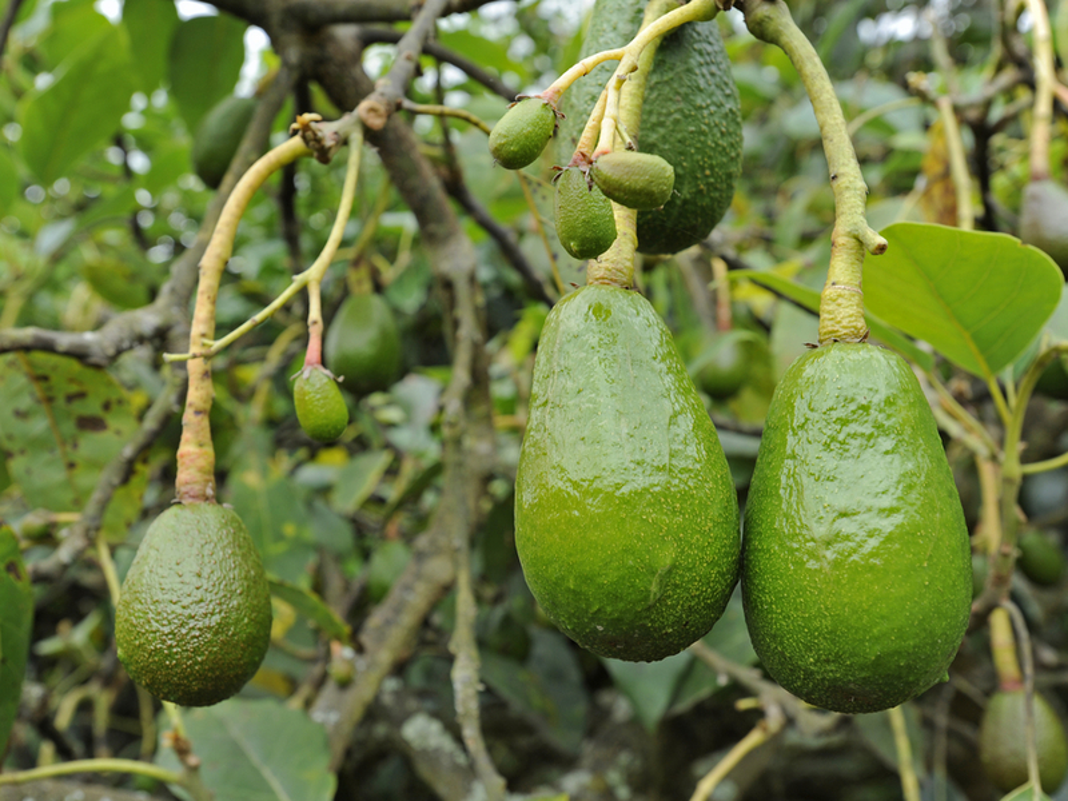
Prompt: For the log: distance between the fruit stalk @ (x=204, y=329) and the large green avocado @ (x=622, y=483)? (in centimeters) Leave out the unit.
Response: 16.5

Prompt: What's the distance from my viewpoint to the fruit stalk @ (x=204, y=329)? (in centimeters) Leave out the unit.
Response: 40.6

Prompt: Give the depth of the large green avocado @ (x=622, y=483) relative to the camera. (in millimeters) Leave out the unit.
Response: 349

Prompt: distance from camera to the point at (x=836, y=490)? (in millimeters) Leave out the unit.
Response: 352

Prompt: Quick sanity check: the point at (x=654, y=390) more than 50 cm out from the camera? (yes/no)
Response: No.

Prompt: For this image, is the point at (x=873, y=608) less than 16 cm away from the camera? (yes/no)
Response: No.

